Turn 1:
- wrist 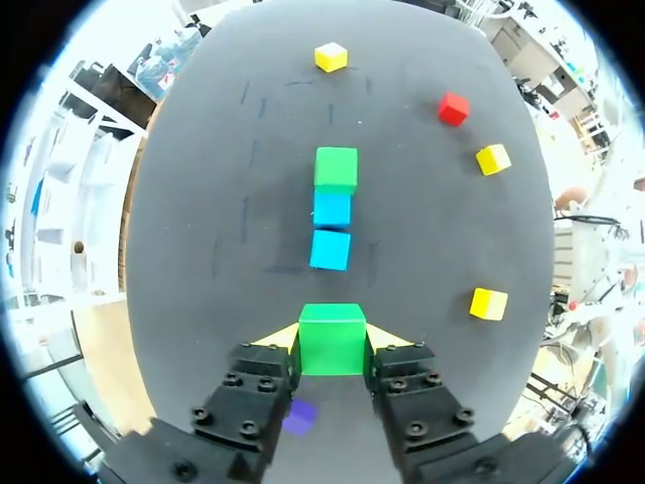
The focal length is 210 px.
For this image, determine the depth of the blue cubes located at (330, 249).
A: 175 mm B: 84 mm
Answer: A: 175 mm
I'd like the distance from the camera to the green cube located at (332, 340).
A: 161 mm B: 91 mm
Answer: B: 91 mm
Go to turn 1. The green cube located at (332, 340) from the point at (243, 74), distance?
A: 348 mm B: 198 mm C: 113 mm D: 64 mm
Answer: A: 348 mm
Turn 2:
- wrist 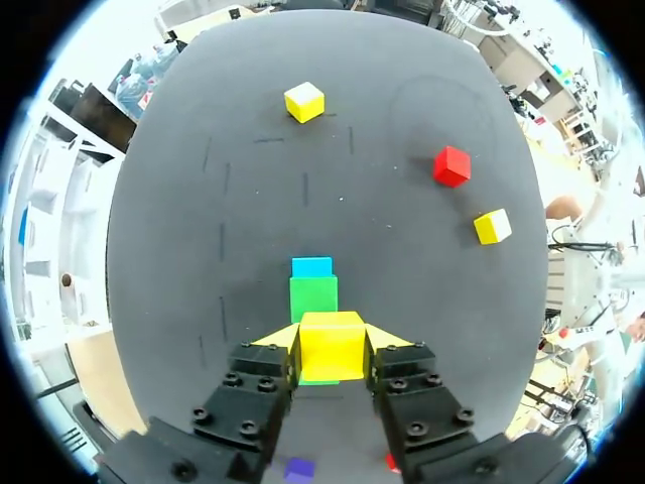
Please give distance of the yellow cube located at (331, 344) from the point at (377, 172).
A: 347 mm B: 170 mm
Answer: B: 170 mm
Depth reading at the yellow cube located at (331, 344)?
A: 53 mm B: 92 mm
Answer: B: 92 mm
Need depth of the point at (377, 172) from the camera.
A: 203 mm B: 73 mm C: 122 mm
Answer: A: 203 mm
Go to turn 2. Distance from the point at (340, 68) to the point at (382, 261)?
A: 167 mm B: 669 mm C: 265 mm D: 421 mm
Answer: C: 265 mm
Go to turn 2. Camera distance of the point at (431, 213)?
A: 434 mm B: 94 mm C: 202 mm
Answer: C: 202 mm
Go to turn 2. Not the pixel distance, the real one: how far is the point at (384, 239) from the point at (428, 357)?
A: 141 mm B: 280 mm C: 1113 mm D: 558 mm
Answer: A: 141 mm
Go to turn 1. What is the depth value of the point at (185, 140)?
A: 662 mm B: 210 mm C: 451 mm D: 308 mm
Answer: B: 210 mm
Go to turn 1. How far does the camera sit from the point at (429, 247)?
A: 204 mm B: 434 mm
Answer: A: 204 mm
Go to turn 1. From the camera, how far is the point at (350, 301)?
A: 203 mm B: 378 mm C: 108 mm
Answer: A: 203 mm
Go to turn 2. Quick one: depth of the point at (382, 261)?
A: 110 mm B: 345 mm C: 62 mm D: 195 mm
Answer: D: 195 mm
